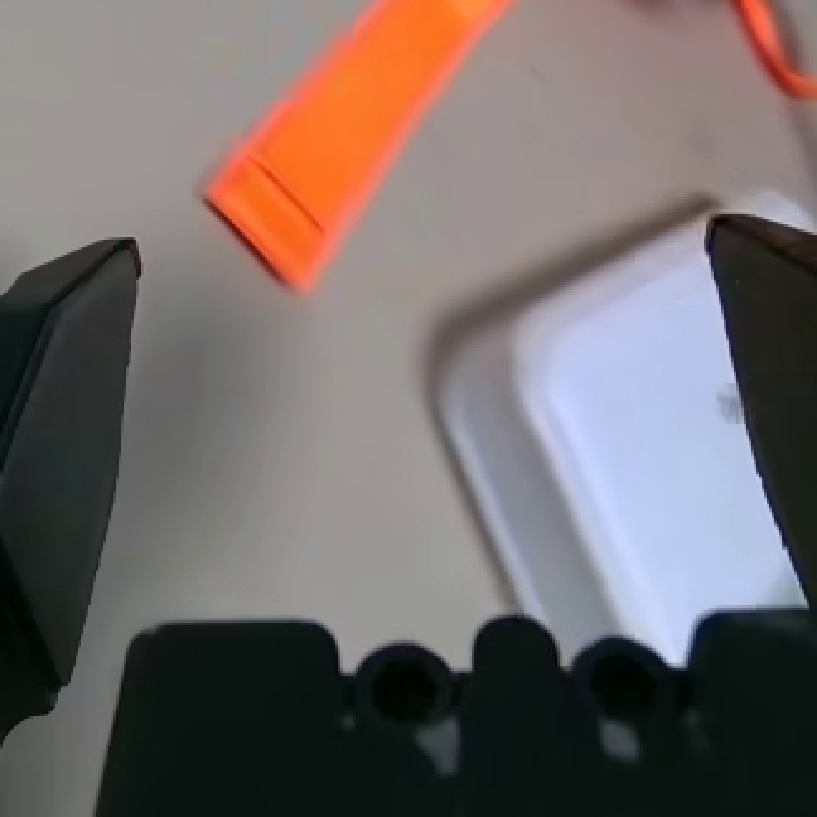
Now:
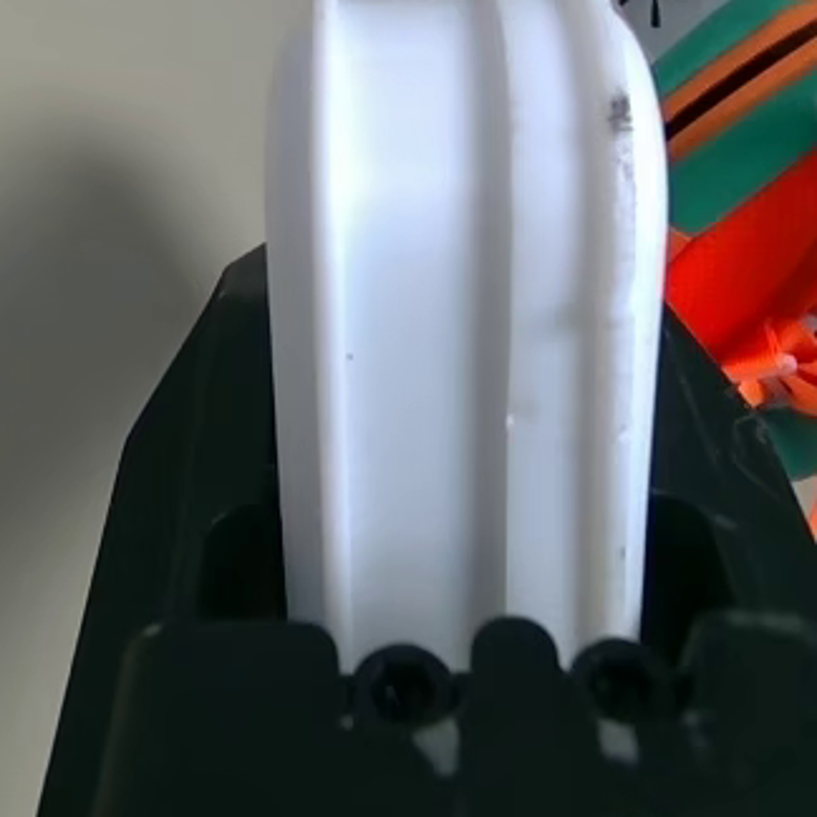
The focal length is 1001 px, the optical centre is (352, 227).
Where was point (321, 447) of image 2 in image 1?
moved
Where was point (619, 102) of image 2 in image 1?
moved
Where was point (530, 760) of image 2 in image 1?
on the gripper
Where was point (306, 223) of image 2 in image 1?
moved
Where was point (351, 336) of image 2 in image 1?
moved
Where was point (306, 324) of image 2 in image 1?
moved
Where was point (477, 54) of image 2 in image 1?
out of view
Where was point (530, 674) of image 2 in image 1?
on the gripper
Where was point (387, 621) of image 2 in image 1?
moved
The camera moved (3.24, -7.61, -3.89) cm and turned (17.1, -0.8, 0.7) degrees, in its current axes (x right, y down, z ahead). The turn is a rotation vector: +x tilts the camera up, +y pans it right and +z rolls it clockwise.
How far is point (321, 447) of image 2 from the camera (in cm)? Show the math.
Match in image 1: it moved, so can't triangulate
Depth: about 6.6 cm
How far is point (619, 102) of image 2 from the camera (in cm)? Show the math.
Match in image 1: it moved, so can't triangulate
Depth: about 6.8 cm
